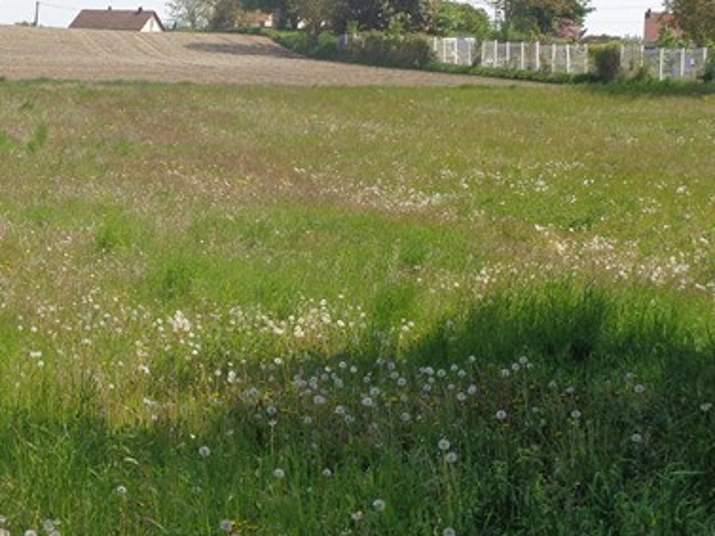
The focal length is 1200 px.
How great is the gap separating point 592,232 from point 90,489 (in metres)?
9.90

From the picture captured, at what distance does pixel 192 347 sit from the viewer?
8141 mm

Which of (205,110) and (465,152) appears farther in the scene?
(205,110)

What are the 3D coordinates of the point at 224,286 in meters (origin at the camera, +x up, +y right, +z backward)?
(-0.16, -1.14, -10.30)

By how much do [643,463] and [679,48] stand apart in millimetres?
67335

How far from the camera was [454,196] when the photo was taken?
17.9m

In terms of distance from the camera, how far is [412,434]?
624 cm

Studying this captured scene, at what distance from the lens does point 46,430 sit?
6407 millimetres

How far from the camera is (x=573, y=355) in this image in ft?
27.2

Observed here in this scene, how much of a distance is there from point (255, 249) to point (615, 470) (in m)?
7.41

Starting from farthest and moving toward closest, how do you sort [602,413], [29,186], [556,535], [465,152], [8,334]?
[465,152] → [29,186] → [8,334] → [602,413] → [556,535]

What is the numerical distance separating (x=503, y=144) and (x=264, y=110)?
12938mm

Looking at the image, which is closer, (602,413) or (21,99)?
(602,413)

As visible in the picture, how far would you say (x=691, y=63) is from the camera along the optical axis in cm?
6617

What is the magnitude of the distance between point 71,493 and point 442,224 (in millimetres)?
9842

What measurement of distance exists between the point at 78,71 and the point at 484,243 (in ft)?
194

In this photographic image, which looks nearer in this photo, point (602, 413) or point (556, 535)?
point (556, 535)

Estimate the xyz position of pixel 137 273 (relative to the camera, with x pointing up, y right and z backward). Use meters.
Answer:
(-0.06, -2.00, -10.84)

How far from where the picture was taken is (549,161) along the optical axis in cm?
2272

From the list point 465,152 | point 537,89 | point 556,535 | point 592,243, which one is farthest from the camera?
point 537,89

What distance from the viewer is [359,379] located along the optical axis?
740cm

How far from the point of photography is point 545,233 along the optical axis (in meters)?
14.1

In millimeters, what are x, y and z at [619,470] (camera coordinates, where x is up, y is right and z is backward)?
(-877, 1130, -5615)
